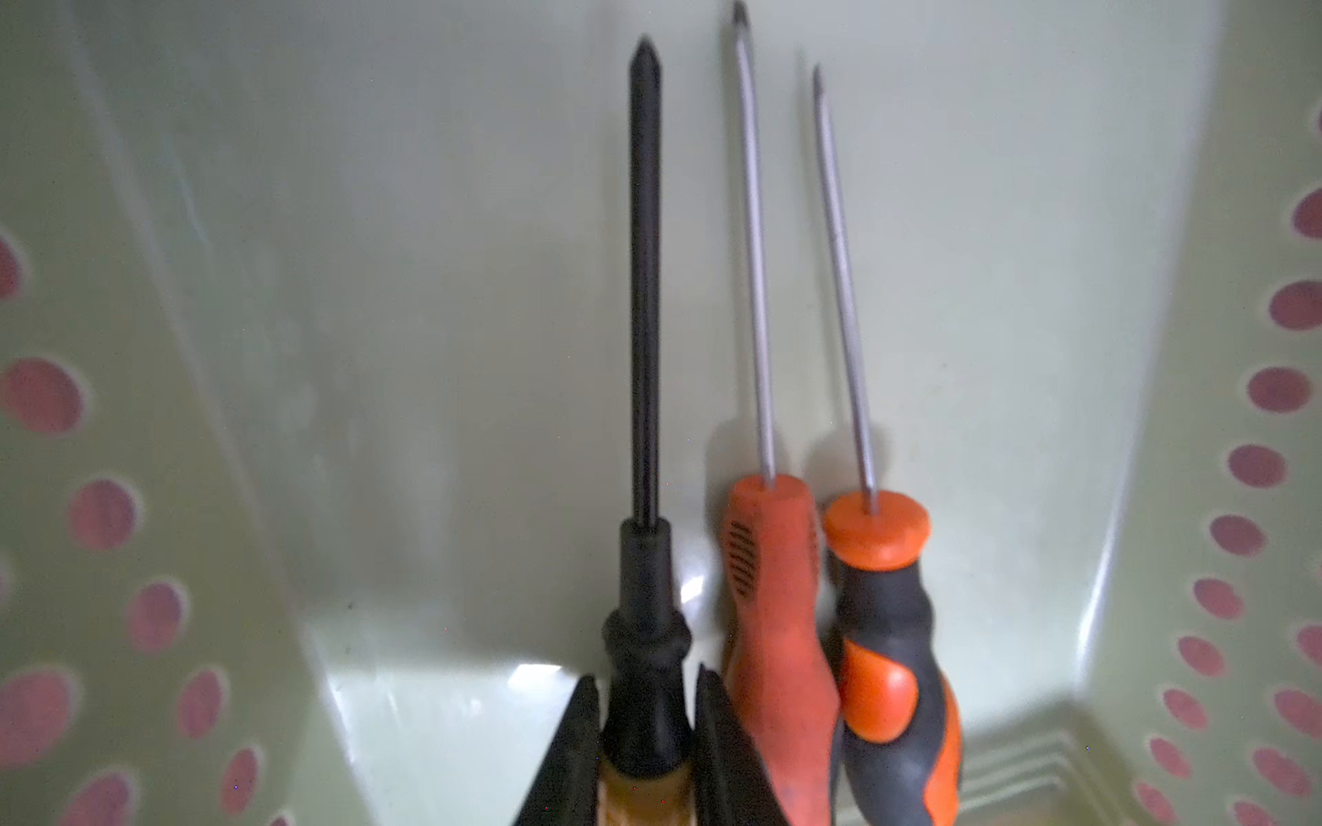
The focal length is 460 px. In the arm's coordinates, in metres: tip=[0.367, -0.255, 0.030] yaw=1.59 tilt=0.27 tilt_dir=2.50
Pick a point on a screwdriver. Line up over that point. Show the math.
Screwdriver: pixel (902, 749)
Where the gripper would land: (647, 693)
Gap right in the image ≈ 0.051 m
Gap up in the image ≈ -0.010 m
Image right, in the arm's axes = (cos(yaw), sin(yaw)) = (cos(1.59), sin(1.59)) = (-0.019, 1.000)
Image up, in the arm's axes = (-sin(yaw), cos(yaw)) = (-1.000, -0.019)
Move = gap right × image right + gap up × image up = 0.051 × (-0.019, 1.000) + (-0.010) × (-1.000, -0.019) = (0.009, 0.051) m
Goal = tip + move = (0.367, -0.255) + (0.009, 0.051) = (0.376, -0.204) m
Distance to move = √(0.009² + 0.051²) = 0.052 m
Lined up before moving (within 0.02 m)? 0.052 ≥ 0.02, so no
